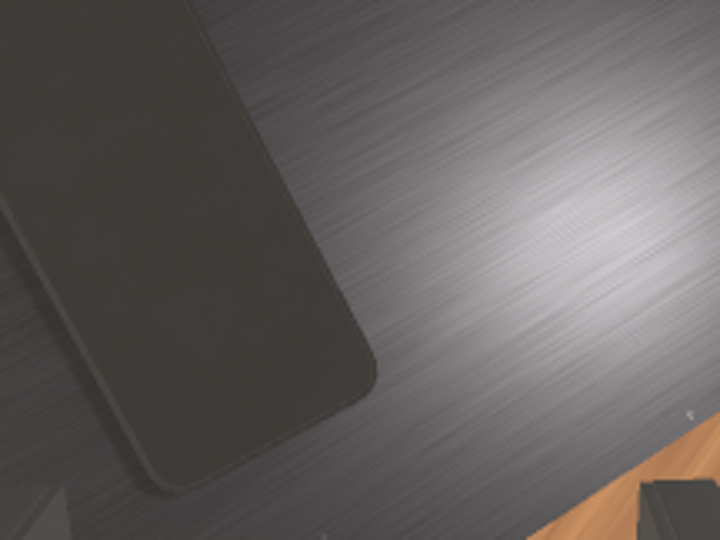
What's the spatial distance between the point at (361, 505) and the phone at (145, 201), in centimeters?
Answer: 10.4 centimeters
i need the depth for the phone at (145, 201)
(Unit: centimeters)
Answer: 30.8 centimeters
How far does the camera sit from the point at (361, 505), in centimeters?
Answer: 31.8 centimeters
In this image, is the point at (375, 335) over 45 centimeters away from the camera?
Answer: nope
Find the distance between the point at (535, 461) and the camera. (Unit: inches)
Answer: 13.0 inches
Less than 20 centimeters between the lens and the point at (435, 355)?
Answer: nope
